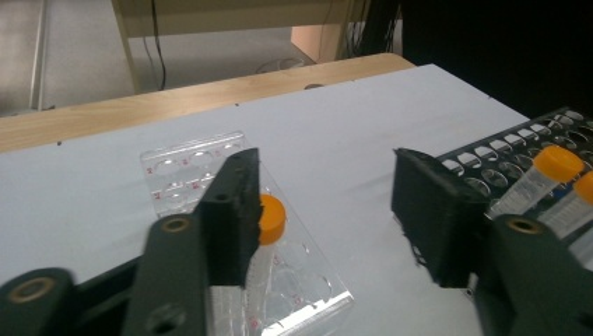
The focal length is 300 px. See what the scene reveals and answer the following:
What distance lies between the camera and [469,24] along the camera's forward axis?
1078mm

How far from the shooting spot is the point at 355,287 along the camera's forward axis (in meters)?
0.235

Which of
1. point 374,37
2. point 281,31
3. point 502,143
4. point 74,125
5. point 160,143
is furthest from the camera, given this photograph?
point 281,31

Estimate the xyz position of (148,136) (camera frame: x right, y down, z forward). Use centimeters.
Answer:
(-16.3, -3.4, 33.7)

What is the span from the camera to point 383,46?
1.489 metres

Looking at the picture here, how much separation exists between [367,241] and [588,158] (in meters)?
0.211

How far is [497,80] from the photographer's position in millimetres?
1030

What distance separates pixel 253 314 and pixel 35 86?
6.625 ft

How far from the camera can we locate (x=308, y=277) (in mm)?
164

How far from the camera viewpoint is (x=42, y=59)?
1.783 meters

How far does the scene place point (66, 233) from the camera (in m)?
0.242

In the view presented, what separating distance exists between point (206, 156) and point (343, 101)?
266mm

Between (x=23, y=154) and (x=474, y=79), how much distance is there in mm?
1271

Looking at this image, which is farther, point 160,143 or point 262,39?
point 262,39

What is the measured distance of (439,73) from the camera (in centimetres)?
54.6

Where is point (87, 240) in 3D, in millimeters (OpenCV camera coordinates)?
(-166, 58, 240)
